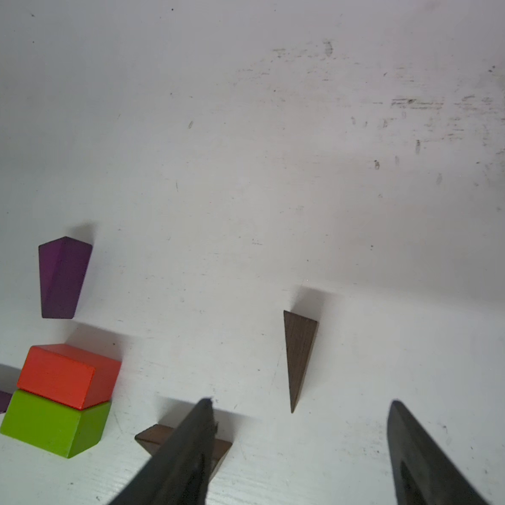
Calculate the gripper-frame translation, excluding approach, that aligns the gripper with the green block seen at <59, 428>.
Options: 0.172 m to the left, 0.112 m down | 0.172 m to the right, 0.112 m down | 0.172 m to the left, 0.112 m up | 0.172 m to the right, 0.112 m up
0.172 m to the left, 0.112 m down
How far are the gripper fingertips from the red block seen at <70, 375>?
Options: 0.767 m | 0.402 m | 0.211 m
0.211 m
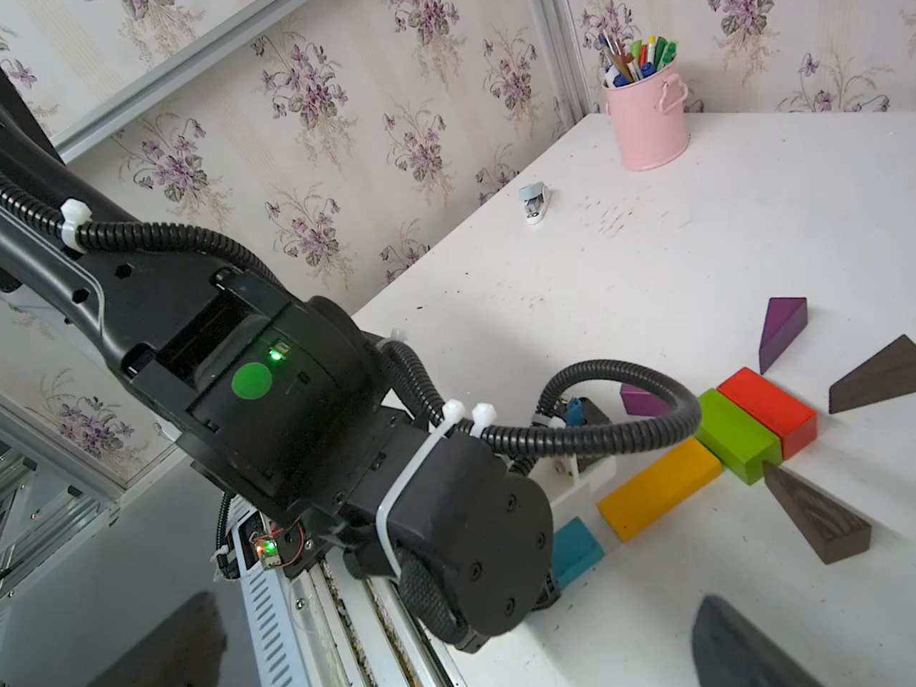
How far are the gripper fingertips from the yellow block seen at <661, 487>?
Options: 0.200 m | 0.128 m | 0.314 m | 0.492 m
0.314 m
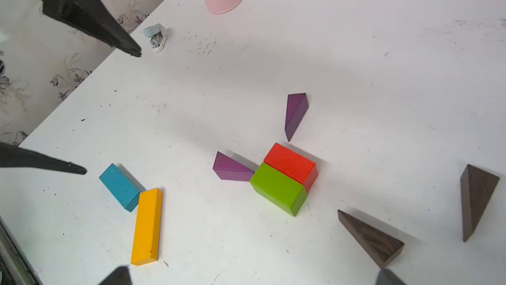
How far are the gripper fingertips from the green block seen at <274, 185>?
Options: 0.149 m | 0.349 m | 0.228 m
0.228 m
